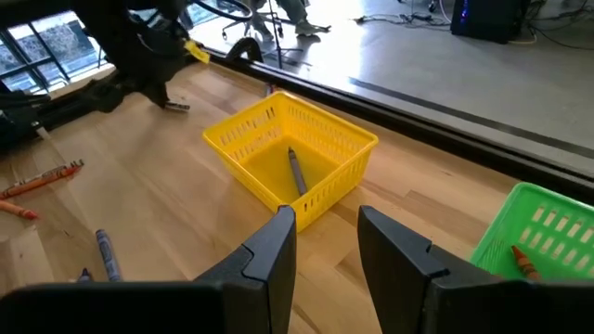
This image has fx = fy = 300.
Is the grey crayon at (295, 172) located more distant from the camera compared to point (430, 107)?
no

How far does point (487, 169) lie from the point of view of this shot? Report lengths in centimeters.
30.4 centimeters

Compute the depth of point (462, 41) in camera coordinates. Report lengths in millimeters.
2441 millimeters

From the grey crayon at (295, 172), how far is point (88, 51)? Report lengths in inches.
136.3 inches

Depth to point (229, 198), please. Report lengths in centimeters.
32.5 centimeters

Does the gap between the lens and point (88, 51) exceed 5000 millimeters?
no

